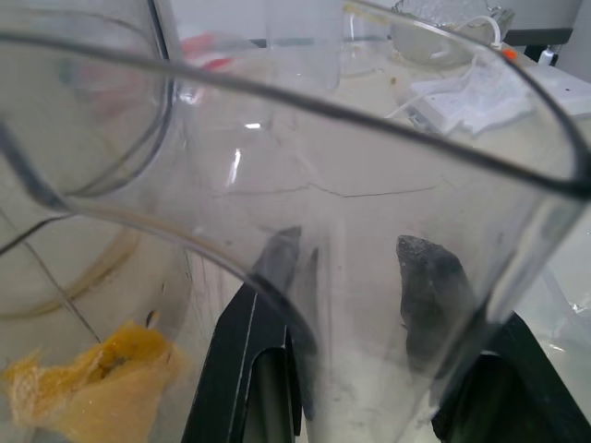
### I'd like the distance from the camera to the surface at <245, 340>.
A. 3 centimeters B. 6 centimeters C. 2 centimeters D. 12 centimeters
B.

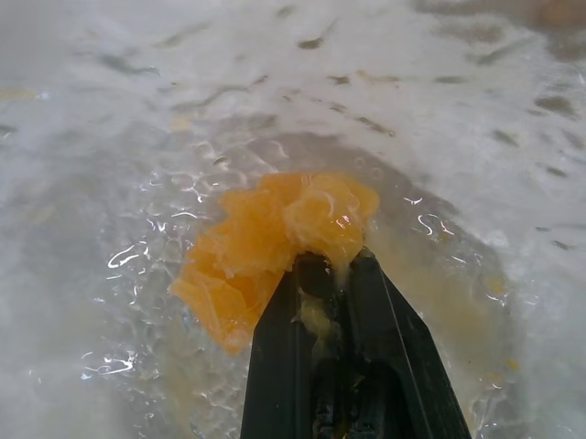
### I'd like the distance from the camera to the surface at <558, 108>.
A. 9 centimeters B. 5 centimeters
A.

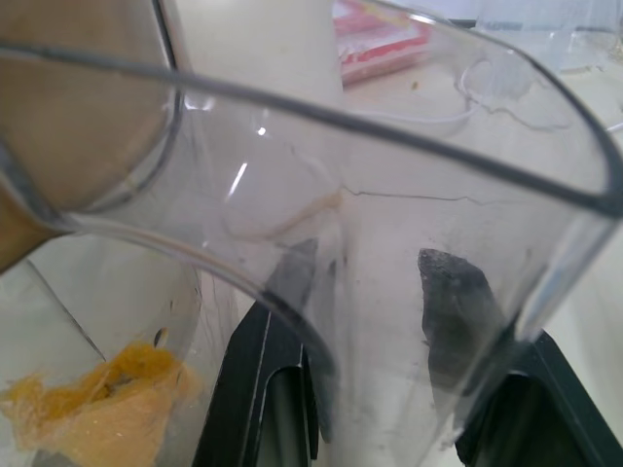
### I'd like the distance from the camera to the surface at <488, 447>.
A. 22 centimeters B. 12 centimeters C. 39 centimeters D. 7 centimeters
D.

